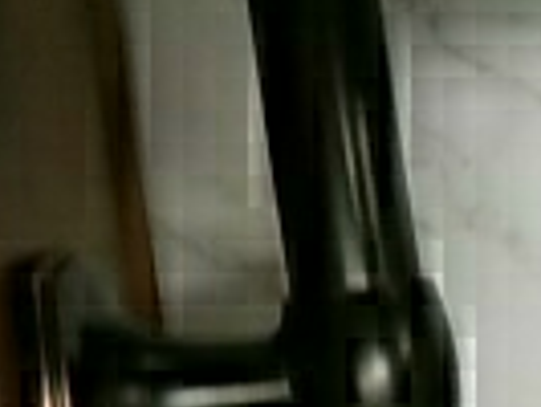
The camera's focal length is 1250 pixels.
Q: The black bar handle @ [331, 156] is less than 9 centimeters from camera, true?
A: Nope.
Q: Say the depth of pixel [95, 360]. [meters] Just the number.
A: 0.190
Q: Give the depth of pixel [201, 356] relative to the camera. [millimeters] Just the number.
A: 199
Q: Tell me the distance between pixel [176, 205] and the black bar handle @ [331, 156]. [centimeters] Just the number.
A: 9.1
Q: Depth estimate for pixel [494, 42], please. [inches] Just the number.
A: 11.0
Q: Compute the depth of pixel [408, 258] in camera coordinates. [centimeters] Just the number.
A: 20.1
